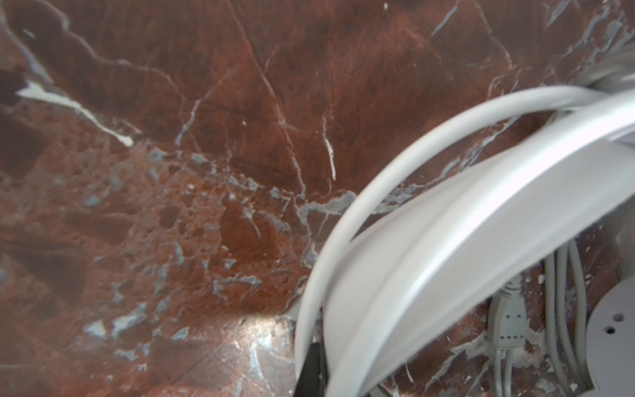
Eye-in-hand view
The actual distance between the spot at <298, 48> and the spot at <11, 345> is close to 12.3 cm.
The actual distance between the spot at <278, 211> and the spot at <281, 318> is close to 4.0 cm.
The 3D distance between the spot at <271, 13> and the spot at <348, 195> comes to 5.9 cm.
The range from the camera to the spot at <31, 265> is 8.4 cm.
Of the spot at <281, 318> and the spot at <271, 13>, the more remote from the camera is the spot at <281, 318>.
